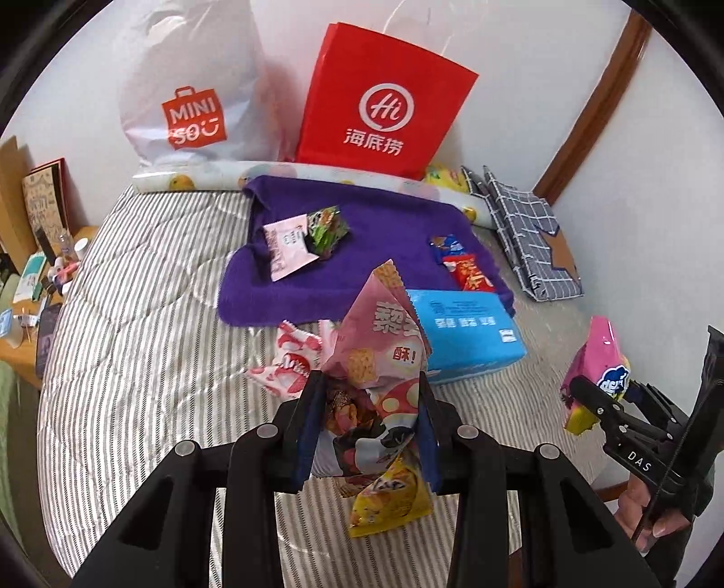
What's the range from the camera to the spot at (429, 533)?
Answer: Its depth is about 0.182 meters.
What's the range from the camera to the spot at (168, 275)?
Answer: Its depth is about 0.248 meters.
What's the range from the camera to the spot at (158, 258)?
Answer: Its depth is about 0.254 meters.
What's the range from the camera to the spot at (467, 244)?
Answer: Its depth is about 0.421 meters.
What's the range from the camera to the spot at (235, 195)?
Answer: Its depth is about 0.354 meters.
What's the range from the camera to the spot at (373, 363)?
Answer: Its depth is about 0.103 meters.
